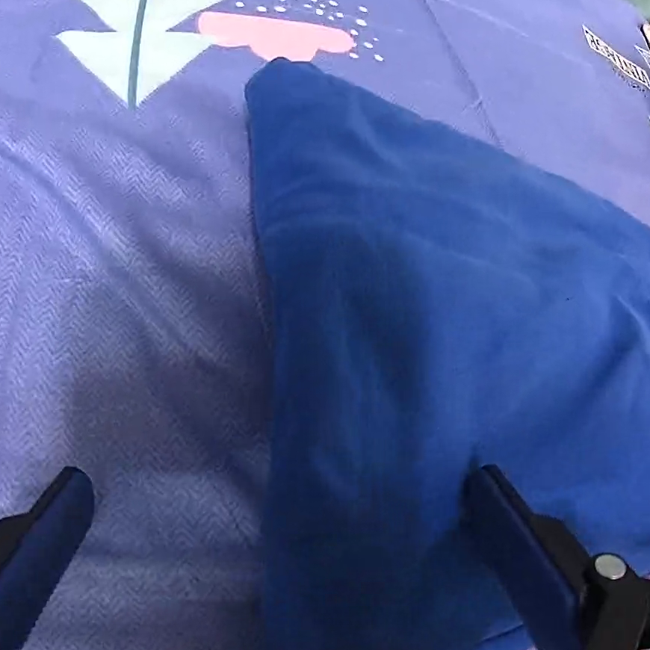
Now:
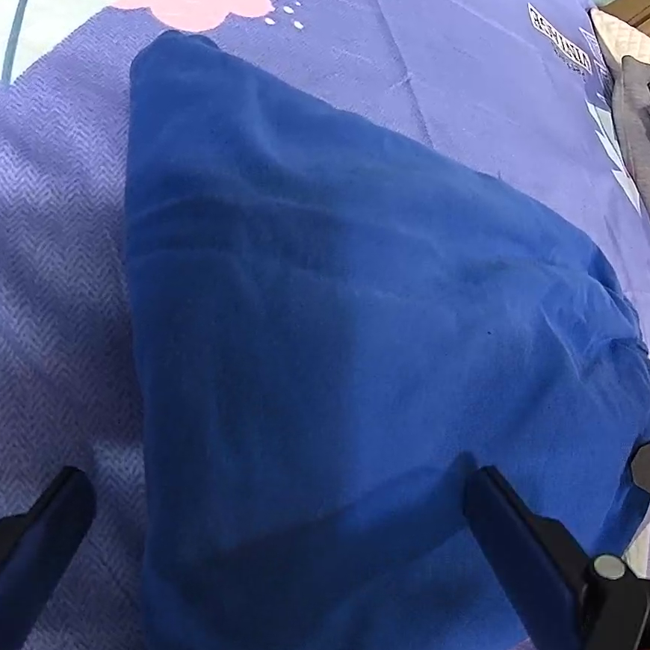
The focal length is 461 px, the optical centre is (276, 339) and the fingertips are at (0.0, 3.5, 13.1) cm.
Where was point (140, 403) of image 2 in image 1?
[268, 353]
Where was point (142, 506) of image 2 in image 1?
[261, 453]
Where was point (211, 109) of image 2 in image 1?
[323, 117]
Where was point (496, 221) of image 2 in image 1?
[566, 211]
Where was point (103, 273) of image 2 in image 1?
[231, 256]
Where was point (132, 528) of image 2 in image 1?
[249, 474]
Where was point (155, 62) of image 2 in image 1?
[268, 81]
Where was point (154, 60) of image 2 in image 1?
[267, 80]
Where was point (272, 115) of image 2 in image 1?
[373, 122]
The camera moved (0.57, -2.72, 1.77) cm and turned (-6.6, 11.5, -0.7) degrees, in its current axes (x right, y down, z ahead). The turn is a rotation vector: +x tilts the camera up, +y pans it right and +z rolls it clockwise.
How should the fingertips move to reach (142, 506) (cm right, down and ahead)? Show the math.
In image 1: (261, 453)
Lens distortion: too large to triangulate
Depth by eye ≈ 11.5 cm
Right of the camera ≈ -3.6 cm
Down from the camera ≈ 4.5 cm
Offset = (right, down, depth) - fingertips = (-3.6, 4.5, 11.5) - (0.0, 3.5, 13.1) = (-3.6, 1.0, -1.6) cm
Between the fingers? maybe
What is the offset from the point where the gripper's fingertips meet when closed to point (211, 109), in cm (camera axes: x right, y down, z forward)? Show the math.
In image 1: (323, 117)
Lens distortion: large, but it mostly cancels out here
Without the rotation = (323, 117) rotated by (6.6, -11.5, 0.7) degrees = (233, 48)
Disparity in y = 48 - 109 = -61 px
Pixels from centre = 48 - 339 = -291 px
Depth = (focal length × move down - pixels from centre × move ahead) / disparity = (461 × (-2.72) - (-291) × 1.77) / (-61) = (-1253.92 - (-515.07)) / (-61) = -738.85 / (-61) = 12.1 cm
Right of the camera ≈ -1.9 cm
Down from the camera ≈ -6.7 cm
Offset = (right, down, depth) - fingertips = (-1.9, -6.7, 12.1) - (0.0, 3.5, 13.1) = (-1.9, -10.2, -1.0) cm
Between the fingers? no
